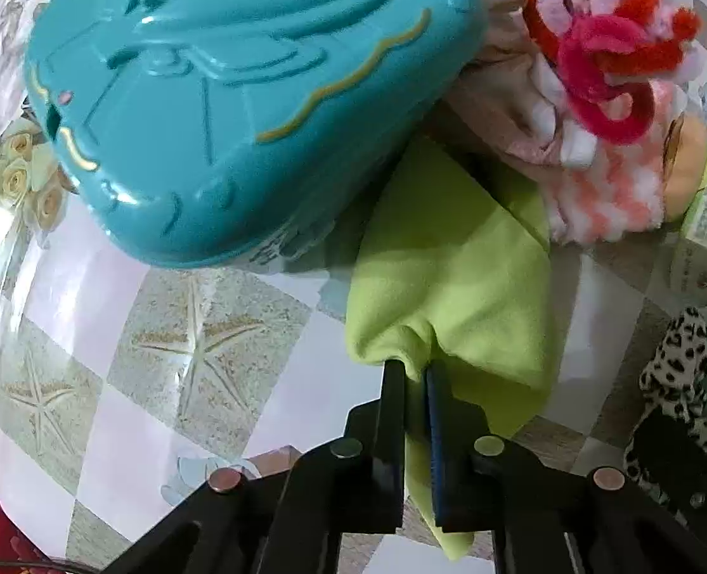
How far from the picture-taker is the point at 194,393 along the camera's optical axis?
0.131 metres

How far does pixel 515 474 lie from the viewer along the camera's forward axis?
6.7cm

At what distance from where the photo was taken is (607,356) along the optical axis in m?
0.135

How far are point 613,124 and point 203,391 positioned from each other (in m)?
0.156

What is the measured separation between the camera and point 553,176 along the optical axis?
101 millimetres

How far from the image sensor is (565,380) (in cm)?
13.4

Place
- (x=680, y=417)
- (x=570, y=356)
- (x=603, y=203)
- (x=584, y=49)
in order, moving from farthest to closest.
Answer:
1. (x=570, y=356)
2. (x=603, y=203)
3. (x=680, y=417)
4. (x=584, y=49)

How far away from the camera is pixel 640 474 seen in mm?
93

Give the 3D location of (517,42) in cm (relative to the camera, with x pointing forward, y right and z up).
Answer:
(7.3, 3.7, 5.8)

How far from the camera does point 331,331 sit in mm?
133

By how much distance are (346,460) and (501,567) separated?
0.127ft

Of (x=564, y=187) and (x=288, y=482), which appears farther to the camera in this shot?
(x=564, y=187)

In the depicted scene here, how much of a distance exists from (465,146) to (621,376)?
0.395 feet

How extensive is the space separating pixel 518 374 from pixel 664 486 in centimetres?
6.5

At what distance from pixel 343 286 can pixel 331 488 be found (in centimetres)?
7.6

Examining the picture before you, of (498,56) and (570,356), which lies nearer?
(498,56)

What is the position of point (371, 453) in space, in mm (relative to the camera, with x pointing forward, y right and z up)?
(81, 3, -37)

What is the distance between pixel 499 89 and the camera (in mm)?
81

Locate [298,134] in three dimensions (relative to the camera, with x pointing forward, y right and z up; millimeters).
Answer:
(48, -8, 20)

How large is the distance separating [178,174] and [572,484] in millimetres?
89

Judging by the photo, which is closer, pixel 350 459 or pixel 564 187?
pixel 350 459

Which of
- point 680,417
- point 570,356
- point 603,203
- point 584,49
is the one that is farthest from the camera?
point 570,356

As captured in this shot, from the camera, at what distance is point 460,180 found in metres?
0.101
